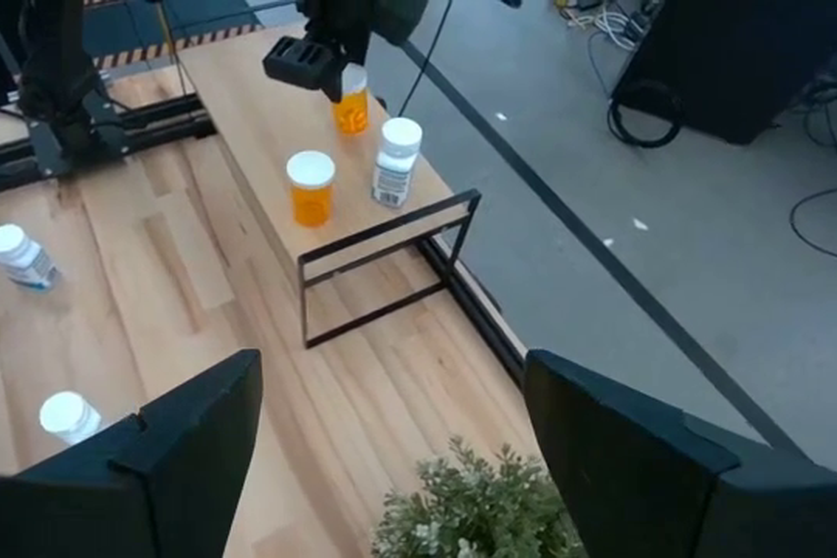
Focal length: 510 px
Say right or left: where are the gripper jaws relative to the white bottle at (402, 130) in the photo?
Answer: left
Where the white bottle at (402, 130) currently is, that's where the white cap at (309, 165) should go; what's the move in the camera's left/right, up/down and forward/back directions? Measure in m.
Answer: 0.089m to the right, 0.034m up and 0.006m forward
